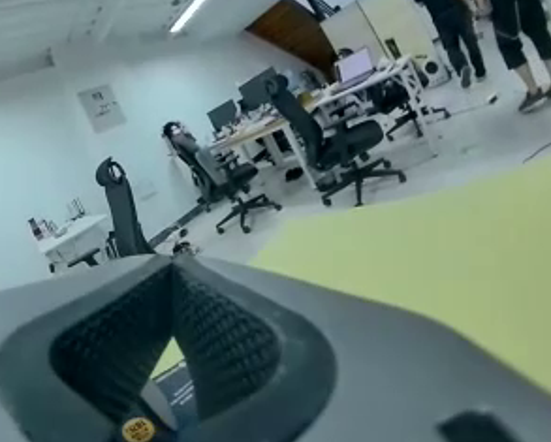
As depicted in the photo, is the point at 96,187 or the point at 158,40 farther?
the point at 158,40

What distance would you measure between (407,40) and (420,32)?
10.92 inches

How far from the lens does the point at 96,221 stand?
2.113 metres

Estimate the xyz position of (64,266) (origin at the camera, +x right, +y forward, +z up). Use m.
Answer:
(-2.192, 2.635, -0.651)

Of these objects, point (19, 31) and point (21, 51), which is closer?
point (19, 31)

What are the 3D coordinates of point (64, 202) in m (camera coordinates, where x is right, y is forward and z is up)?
(-2.314, 2.656, 0.070)

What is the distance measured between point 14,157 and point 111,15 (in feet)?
6.766

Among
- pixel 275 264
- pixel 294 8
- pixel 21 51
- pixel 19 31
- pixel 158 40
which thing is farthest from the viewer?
pixel 294 8

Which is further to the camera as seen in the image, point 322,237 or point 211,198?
point 211,198

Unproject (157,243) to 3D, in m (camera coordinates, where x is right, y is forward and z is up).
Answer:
(-1.408, 3.380, -0.334)

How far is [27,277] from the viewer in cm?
240.3

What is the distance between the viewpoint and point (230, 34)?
459.0 centimetres

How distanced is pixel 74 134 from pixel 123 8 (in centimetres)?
176.1

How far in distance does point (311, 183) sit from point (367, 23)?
161.54 inches

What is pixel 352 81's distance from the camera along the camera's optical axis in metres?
2.258

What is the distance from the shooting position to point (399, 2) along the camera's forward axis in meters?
4.306

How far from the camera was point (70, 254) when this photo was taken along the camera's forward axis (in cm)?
248.9

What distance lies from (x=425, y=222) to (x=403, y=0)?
225.49 inches

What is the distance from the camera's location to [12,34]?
1.627 m

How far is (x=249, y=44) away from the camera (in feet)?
16.225

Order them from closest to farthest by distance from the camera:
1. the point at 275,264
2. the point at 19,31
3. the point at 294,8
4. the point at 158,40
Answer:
the point at 275,264
the point at 19,31
the point at 158,40
the point at 294,8

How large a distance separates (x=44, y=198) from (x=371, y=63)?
11.714 feet

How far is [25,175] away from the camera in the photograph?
230.2 cm
